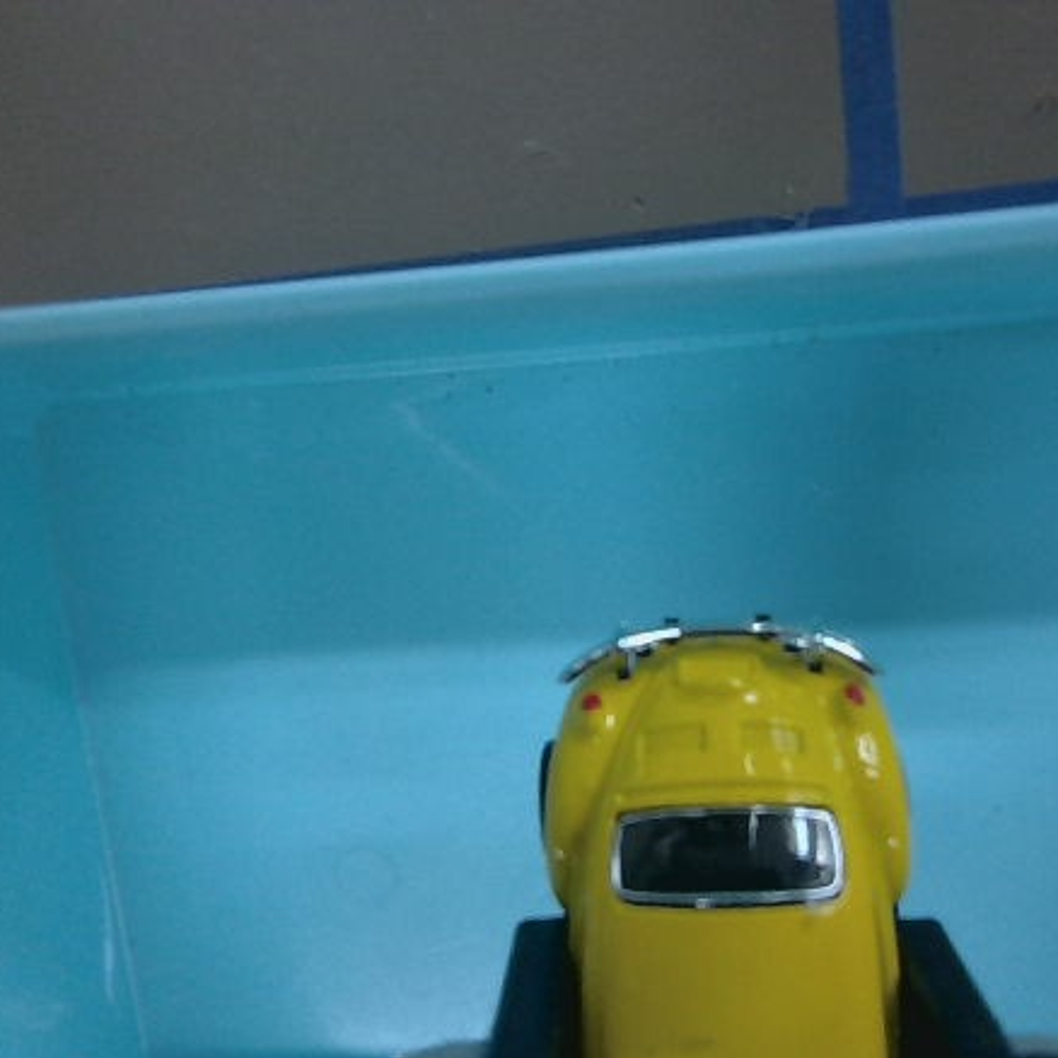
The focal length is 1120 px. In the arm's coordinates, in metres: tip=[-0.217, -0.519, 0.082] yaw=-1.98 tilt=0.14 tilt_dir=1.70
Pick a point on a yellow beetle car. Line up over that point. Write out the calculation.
Yellow beetle car: at (725, 916)
Where the gripper would land: (730, 992)
Offset right in the picture: about 0.001 m
Offset up in the picture: about 0.025 m
Picture right, in the arm's axes = (cos(yaw), sin(yaw)) = (cos(-1.98), sin(-1.98)) = (-0.398, -0.917)
Picture up, in the arm's axes = (-sin(yaw), cos(yaw)) = (0.917, -0.398)
Move = offset right * picture right + offset up * picture up = 0.001 * (-0.398, -0.917) + 0.025 * (0.917, -0.398) = (0.023, -0.011) m
New position = tip + move = (-0.217, -0.519) + (0.023, -0.011) = (-0.194, -0.530) m
Length of the move = sqrt(0.023^2 + (-0.011)^2) = 0.025 m
Lined up before the move (within 0.02 m)? 0.025 >= 0.02, so no
